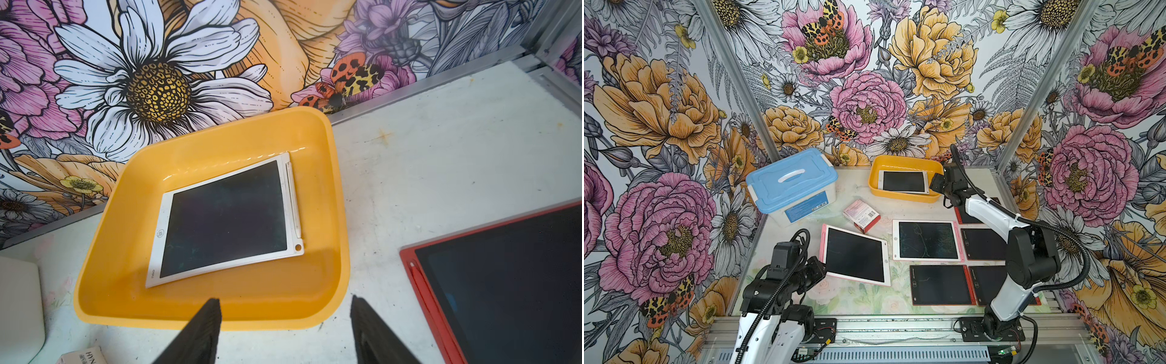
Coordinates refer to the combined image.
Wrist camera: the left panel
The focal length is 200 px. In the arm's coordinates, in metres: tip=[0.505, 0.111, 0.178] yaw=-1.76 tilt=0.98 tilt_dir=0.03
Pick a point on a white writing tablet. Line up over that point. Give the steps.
White writing tablet: at (227, 220)
Where the gripper would land: (322, 306)
Error right in the image ≈ -0.150 m
Error up in the image ≈ 0.107 m
Image right, in the arm's axes = (cos(yaw), sin(yaw)) = (cos(-1.76), sin(-1.76)) = (-0.188, -0.982)
Image up, in the arm's axes = (-sin(yaw), cos(yaw)) = (0.982, -0.188)
Move = error right · image right + error up · image up = -0.150 · (-0.188, -0.982) + 0.107 · (0.982, -0.188) = (0.133, 0.127) m
Target = tip + move = (0.505, 0.111) + (0.133, 0.127) = (0.638, 0.238) m
Length of the move = √(0.133² + 0.127²) = 0.184 m
Already lined up (within 0.02 m)? 0.184 ≥ 0.02, so no
